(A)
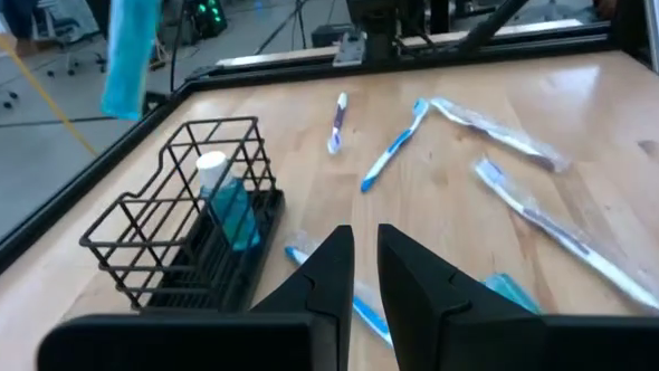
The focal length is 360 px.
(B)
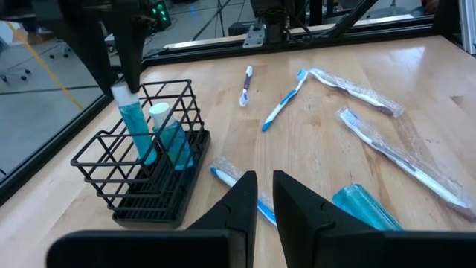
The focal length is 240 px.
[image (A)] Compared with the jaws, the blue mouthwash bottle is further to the left in the image.
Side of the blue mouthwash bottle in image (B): left.
